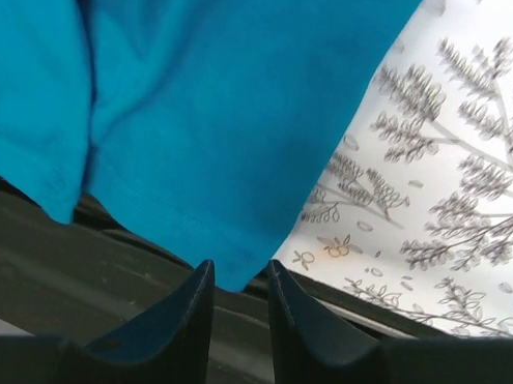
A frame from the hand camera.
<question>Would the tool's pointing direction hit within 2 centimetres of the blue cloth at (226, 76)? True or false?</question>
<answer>False.</answer>
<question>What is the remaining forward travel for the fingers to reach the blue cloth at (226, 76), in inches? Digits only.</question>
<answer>2.3</answer>
